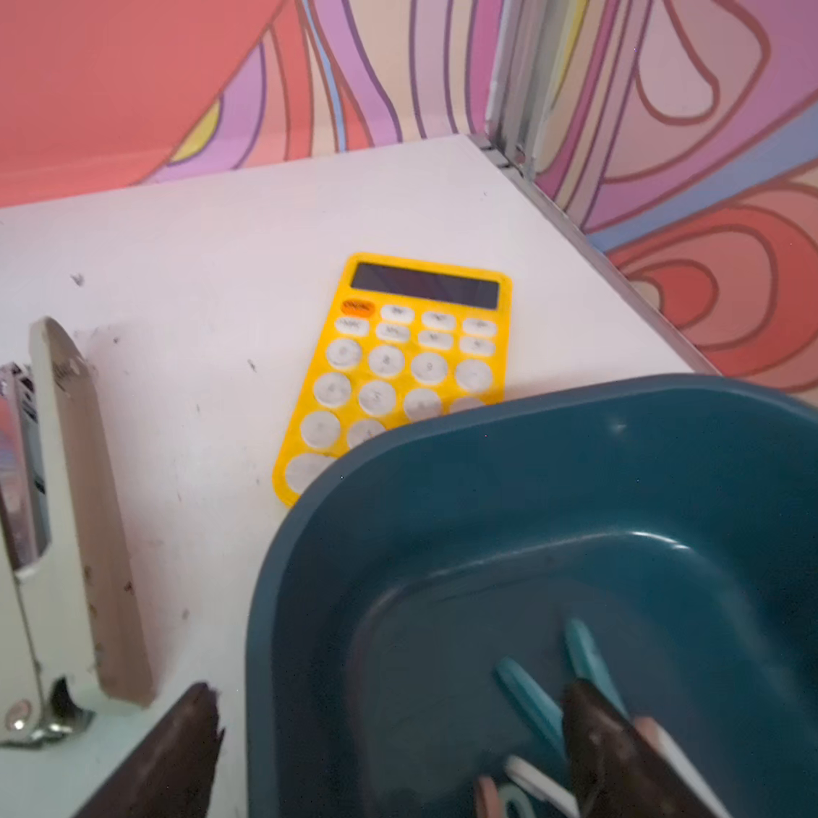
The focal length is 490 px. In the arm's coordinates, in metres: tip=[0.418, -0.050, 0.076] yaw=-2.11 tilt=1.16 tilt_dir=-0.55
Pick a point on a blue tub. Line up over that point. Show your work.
Blue tub: at (692, 465)
Spot straight below the gripper: (381, 762)
Offset right in the picture ≈ 0.098 m
Offset up in the picture ≈ 0.072 m
Picture right, in the arm's axes = (cos(yaw), sin(yaw)) = (cos(-2.11), sin(-2.11)) = (-0.513, -0.858)
Picture up, in the arm's axes = (-sin(yaw), cos(yaw)) = (0.858, -0.513)
Move = offset right × picture right + offset up × picture up = 0.098 × (-0.513, -0.858) + 0.072 × (0.858, -0.513) = (0.012, -0.121) m
New position = tip + move = (0.418, -0.050) + (0.012, -0.121) = (0.430, -0.171) m
Length of the move = √(0.012² + (-0.121)²) = 0.122 m
Lined up already (within 0.02 m)? 0.122 ≥ 0.02, so no
